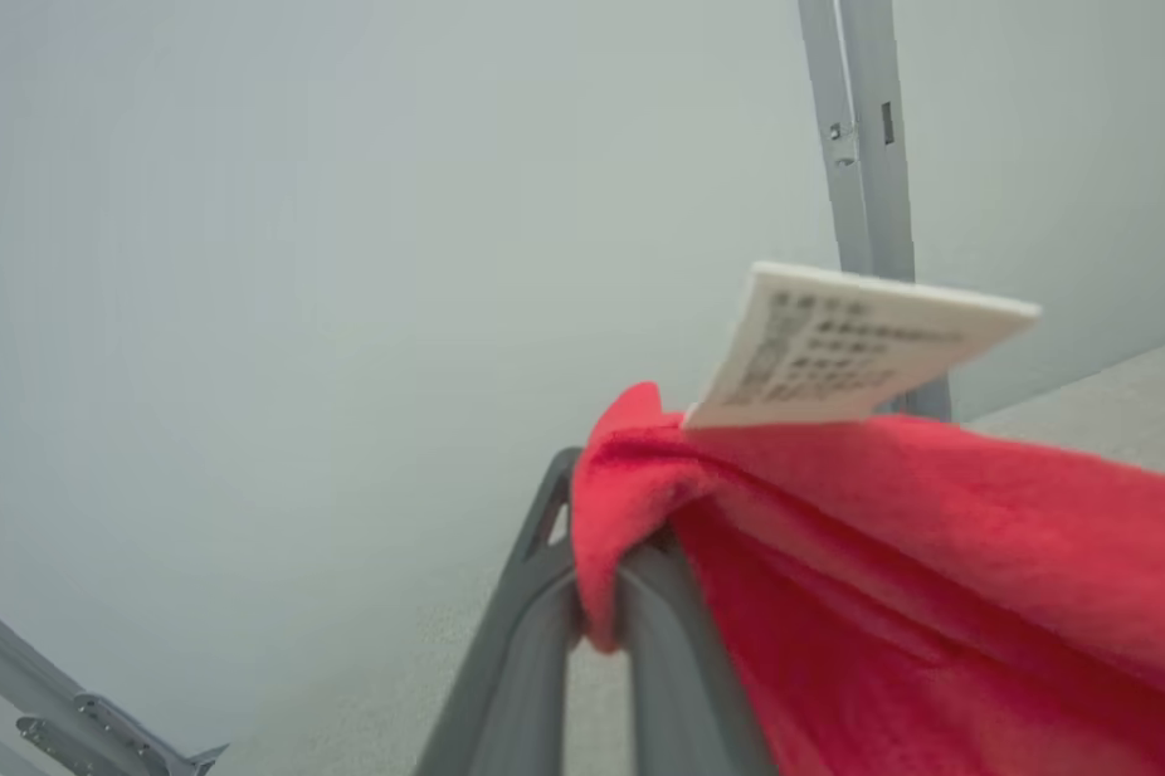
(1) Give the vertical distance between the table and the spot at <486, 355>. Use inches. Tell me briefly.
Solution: It's 2.7 inches up.
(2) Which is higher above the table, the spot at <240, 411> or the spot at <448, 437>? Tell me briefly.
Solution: The spot at <240, 411> is higher.
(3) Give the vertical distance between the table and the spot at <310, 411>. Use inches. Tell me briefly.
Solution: It's 3.2 inches up.
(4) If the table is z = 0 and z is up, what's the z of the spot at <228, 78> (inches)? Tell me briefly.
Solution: Its height is 14.1 inches.
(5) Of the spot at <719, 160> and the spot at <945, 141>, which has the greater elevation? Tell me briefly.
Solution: The spot at <719, 160> is higher.
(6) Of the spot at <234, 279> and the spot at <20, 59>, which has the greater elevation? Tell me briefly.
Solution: The spot at <20, 59> is higher.
